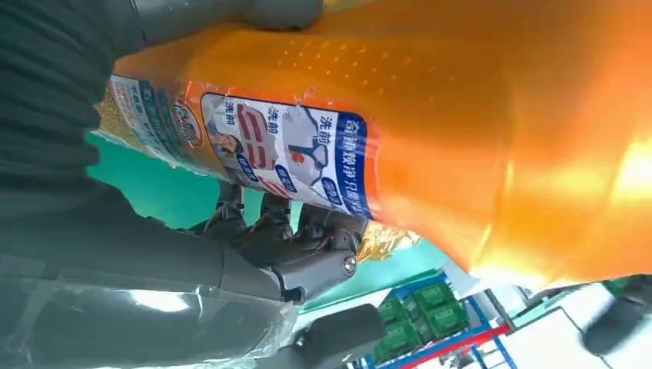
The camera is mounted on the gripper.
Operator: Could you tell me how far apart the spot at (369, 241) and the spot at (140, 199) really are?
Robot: 39.7 centimetres.
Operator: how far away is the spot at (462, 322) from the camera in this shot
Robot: 280.6 centimetres.
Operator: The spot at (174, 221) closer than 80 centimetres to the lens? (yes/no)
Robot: Yes.
